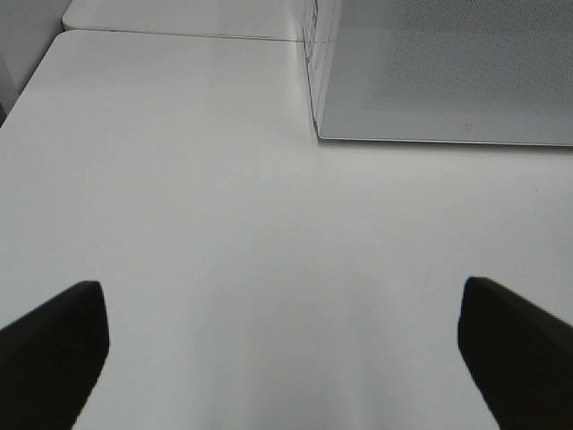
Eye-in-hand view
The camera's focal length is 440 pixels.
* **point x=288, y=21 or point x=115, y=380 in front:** point x=115, y=380
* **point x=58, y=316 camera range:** 0.096 m
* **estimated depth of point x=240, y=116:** 0.523 m
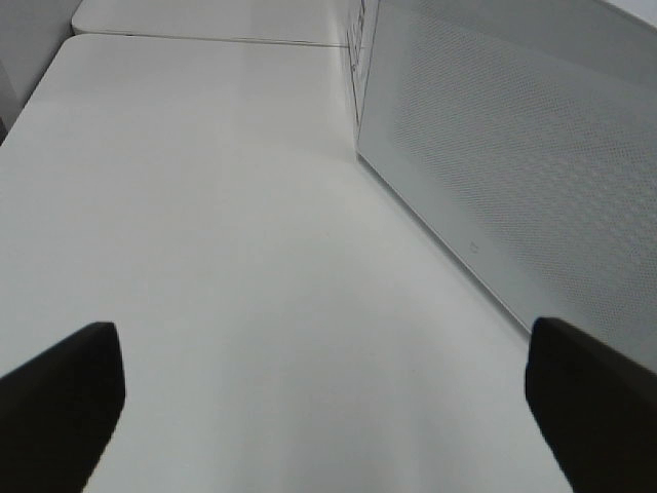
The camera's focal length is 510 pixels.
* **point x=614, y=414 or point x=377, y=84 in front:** point x=614, y=414
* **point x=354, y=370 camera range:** 0.343 m
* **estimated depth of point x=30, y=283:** 0.375 m
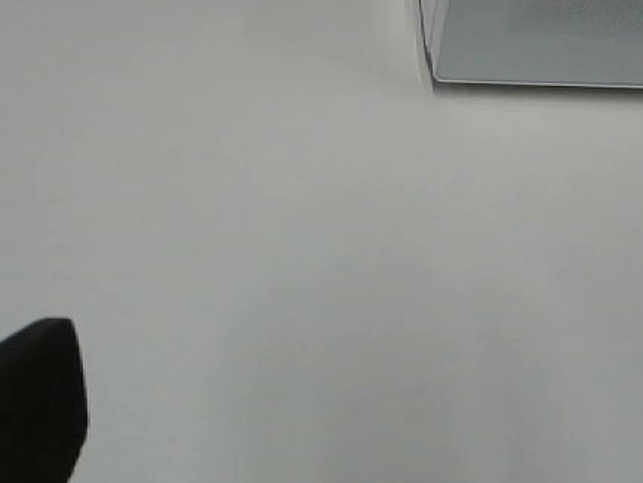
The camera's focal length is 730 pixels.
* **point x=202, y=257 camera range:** 0.428 m
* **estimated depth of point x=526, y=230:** 0.440 m
